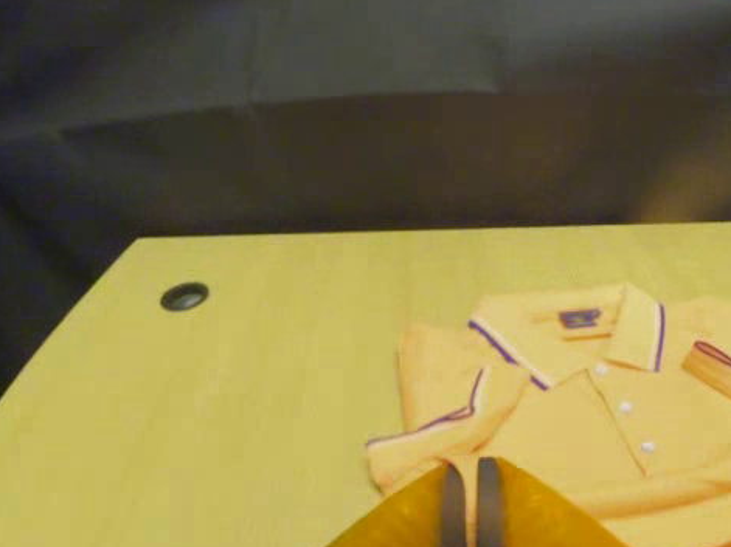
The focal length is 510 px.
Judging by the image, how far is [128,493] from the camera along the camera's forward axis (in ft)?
1.000

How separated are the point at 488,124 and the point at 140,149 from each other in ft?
1.569

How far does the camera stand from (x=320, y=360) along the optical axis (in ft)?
1.402

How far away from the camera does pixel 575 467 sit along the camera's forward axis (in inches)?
11.35

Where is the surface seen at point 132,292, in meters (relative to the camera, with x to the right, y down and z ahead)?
(-0.281, 0.028, 0.550)

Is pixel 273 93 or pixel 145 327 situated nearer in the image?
pixel 145 327

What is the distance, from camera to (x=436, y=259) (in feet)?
1.841

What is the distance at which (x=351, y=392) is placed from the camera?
390 mm

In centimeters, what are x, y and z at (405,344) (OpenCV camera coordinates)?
(3.2, 6.6, 40.0)

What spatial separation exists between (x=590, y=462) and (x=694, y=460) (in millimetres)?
76

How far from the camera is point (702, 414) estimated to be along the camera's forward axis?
0.298 m

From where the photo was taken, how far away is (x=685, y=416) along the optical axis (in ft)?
0.989

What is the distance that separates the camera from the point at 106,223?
0.710m

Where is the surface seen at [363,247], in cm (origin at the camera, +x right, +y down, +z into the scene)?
(-0.3, -3.6, 60.3)

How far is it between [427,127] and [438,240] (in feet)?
0.518

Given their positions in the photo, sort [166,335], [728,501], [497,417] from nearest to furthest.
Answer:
1. [728,501]
2. [497,417]
3. [166,335]

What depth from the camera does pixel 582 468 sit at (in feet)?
0.936

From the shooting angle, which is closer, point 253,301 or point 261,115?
point 253,301

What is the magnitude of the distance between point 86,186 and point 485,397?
26.63 inches

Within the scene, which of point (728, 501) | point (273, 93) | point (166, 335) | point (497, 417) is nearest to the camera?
point (728, 501)

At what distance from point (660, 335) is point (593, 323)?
0.209 feet

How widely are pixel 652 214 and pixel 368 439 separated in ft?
1.713
